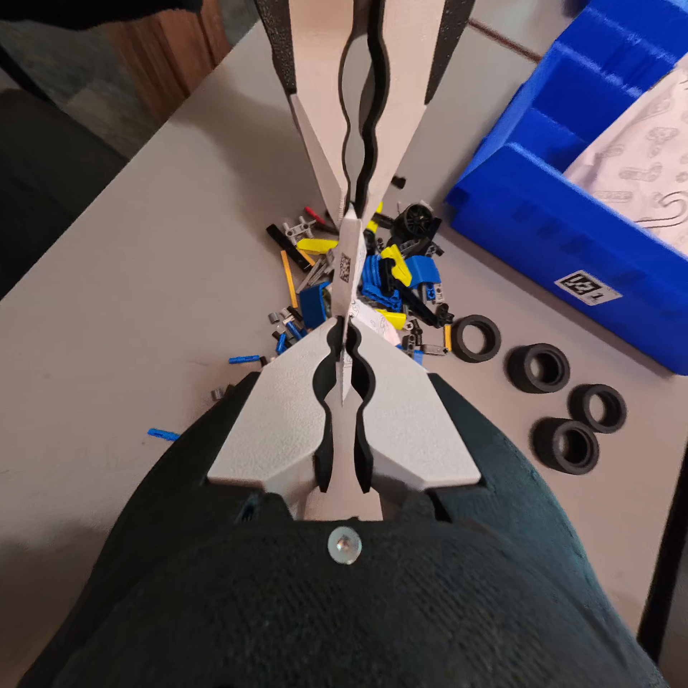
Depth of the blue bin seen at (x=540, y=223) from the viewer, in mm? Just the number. 222
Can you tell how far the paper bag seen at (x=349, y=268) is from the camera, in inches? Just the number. 5.4
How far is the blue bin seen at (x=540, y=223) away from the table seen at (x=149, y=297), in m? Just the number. 0.323
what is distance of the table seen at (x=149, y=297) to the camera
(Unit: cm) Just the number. 24.7
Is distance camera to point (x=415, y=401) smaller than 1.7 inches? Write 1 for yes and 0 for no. 0
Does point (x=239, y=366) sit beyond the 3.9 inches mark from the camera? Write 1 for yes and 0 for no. 1
